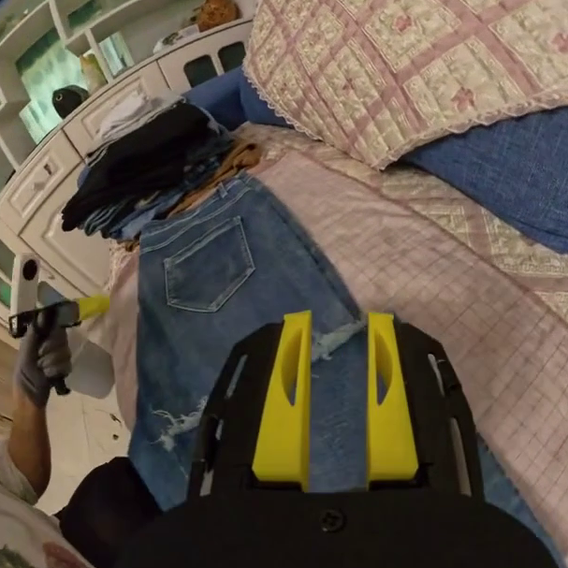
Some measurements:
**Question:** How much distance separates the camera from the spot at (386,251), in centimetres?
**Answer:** 43.8cm.

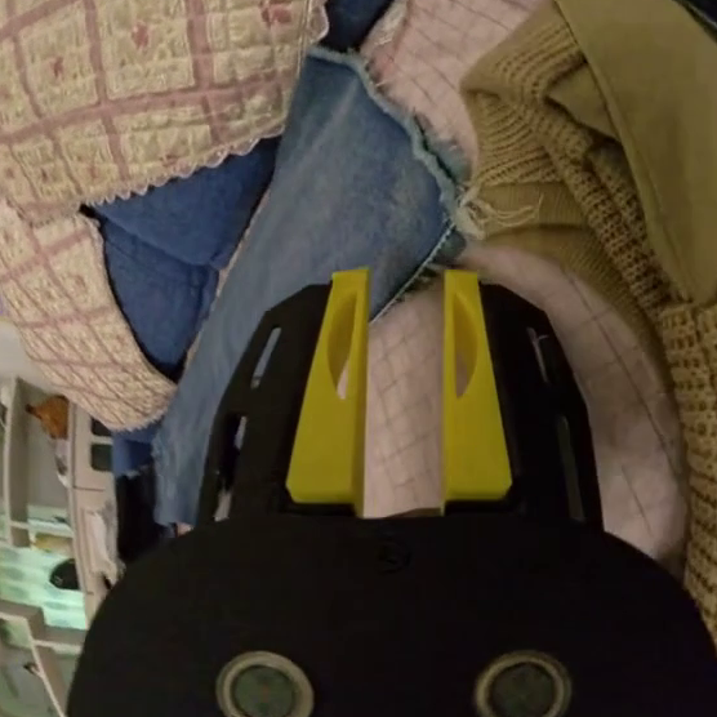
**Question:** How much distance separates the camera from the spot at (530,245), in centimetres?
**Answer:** 17.9cm.

